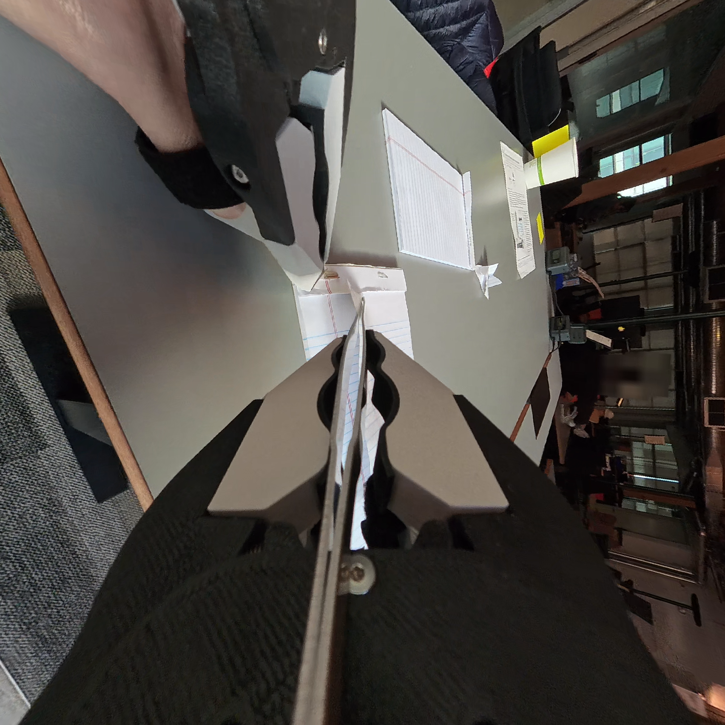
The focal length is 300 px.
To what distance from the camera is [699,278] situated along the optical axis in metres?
4.751

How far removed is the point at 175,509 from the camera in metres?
0.064

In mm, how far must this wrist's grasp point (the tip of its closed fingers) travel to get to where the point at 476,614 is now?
120

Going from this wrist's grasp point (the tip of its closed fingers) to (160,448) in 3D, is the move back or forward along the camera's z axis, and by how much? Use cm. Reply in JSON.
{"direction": "back", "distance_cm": 2.2}

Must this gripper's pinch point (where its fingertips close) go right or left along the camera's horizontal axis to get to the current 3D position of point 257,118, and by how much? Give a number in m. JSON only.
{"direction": "left", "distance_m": 0.026}

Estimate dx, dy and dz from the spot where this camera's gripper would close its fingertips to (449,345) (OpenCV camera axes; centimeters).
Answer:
(10.7, -0.7, 21.5)

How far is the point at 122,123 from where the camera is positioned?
0.127 m

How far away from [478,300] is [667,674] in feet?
23.763

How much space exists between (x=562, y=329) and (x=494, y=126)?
2.022ft

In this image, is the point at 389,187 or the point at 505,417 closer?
the point at 389,187

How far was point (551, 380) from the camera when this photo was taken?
36.55 inches

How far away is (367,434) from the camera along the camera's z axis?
0.236 m

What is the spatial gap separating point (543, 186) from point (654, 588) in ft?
20.824

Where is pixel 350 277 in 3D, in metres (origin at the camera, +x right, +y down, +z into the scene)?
(-0.009, -0.064, 0.228)

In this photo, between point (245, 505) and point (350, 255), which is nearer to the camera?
point (245, 505)

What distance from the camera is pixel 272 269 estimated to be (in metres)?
0.180

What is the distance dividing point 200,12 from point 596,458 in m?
5.257

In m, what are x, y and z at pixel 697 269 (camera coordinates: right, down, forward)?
(5.212, -1.449, 4.736)

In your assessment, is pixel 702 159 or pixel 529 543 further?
pixel 702 159

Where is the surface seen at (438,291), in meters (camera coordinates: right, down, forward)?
(0.088, -0.083, 0.354)

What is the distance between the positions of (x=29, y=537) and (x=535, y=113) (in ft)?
7.736

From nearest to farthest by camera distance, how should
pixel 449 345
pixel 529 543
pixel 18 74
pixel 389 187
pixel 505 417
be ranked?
pixel 529 543 → pixel 18 74 → pixel 389 187 → pixel 449 345 → pixel 505 417

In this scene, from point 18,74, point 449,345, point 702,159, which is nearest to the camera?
point 18,74

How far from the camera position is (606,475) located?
4.760 meters

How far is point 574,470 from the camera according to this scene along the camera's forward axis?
13.077ft

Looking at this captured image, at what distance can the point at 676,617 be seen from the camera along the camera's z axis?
455.1 centimetres

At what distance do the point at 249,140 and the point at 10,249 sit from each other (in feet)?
3.756
